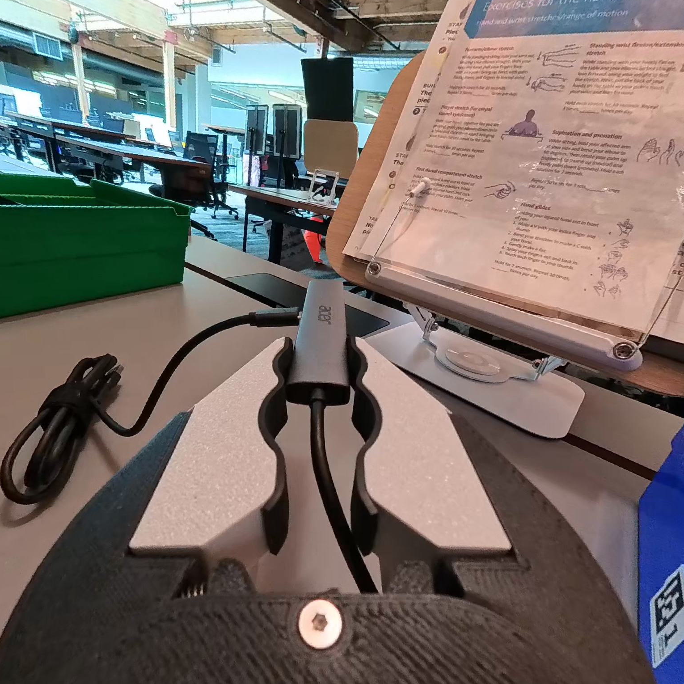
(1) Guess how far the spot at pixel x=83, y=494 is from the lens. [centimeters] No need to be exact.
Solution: 18 cm
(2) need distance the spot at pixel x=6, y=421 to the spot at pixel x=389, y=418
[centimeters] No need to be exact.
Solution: 26 cm
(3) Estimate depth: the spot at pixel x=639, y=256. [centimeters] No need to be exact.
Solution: 27 cm
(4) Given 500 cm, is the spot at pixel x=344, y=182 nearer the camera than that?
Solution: yes
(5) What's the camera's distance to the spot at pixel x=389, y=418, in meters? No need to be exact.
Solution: 0.09 m
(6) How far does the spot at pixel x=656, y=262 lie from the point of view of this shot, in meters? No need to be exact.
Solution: 0.27 m
